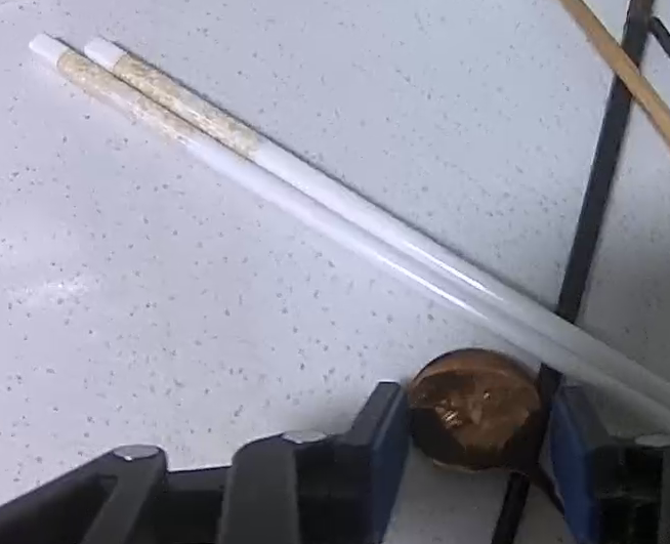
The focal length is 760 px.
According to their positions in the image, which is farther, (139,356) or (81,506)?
(139,356)

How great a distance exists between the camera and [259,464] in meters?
0.10

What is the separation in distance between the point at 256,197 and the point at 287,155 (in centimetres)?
1.4

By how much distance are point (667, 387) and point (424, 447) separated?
2.42 inches

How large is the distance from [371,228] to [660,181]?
0.262 ft

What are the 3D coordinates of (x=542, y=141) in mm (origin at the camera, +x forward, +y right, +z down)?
(203, 56, -35)

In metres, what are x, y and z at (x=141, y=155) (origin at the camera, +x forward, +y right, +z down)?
(0.208, -0.054, -0.031)

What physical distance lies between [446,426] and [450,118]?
0.284 feet

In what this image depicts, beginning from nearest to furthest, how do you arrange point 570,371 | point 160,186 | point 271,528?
point 271,528
point 570,371
point 160,186

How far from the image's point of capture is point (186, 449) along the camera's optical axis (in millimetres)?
176

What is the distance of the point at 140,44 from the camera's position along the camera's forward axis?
0.735ft

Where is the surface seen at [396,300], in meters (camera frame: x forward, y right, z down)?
(0.187, 0.015, 0.007)

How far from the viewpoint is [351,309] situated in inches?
7.37

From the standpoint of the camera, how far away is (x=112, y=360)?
0.18 m

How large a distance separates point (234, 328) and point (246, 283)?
12 millimetres

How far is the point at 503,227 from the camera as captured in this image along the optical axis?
0.19m

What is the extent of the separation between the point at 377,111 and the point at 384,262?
0.04 meters

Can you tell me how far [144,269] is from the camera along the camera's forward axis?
0.19m

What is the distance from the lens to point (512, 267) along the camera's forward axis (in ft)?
0.62

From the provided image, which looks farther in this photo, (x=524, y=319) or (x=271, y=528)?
(x=524, y=319)

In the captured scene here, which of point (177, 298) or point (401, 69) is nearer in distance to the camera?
point (177, 298)

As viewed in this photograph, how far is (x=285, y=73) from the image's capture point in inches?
8.51

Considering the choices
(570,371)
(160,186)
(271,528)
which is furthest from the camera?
(160,186)
